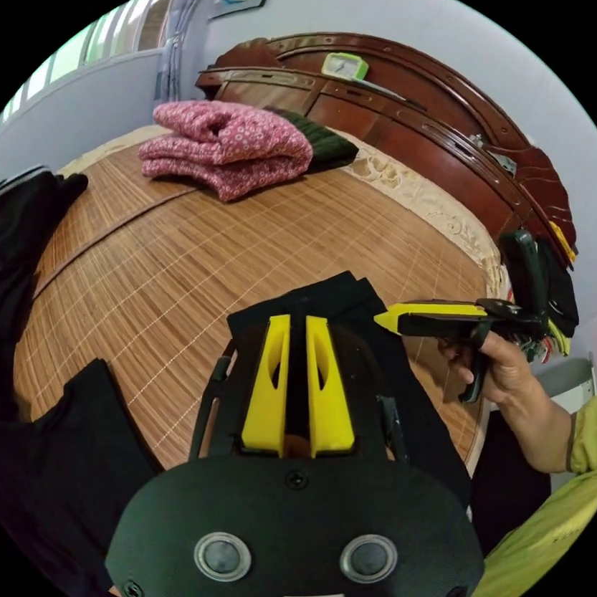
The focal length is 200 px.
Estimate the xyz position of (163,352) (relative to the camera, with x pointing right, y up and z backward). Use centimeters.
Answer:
(-18.3, -6.9, -23.0)

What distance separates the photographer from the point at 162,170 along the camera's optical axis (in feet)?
1.283

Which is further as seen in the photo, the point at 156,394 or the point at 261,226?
the point at 261,226

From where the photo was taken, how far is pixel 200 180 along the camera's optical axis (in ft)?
1.359

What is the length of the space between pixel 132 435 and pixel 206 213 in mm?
418

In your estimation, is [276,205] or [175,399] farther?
[276,205]

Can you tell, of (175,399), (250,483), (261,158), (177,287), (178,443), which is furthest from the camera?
(261,158)

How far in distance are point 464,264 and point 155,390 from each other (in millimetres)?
873

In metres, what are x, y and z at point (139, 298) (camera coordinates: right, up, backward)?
(-0.250, 0.007, -0.260)

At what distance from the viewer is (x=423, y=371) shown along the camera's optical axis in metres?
0.301

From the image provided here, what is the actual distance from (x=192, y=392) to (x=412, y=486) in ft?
0.826

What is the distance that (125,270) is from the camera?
0.278 m

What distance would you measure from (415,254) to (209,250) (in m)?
0.508

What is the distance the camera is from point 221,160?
337 mm

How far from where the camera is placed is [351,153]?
687 millimetres

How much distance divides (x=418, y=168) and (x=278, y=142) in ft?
2.219

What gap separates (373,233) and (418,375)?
36.7 cm

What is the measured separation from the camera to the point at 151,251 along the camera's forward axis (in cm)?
31.2

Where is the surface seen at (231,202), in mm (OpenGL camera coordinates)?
(-155, 229, -437)

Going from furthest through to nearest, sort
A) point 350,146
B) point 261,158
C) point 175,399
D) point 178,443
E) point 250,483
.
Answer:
point 350,146 > point 261,158 > point 175,399 > point 178,443 > point 250,483

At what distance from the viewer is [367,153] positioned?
2.398 feet

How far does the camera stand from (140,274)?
0.925ft

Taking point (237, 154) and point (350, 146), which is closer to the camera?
point (237, 154)
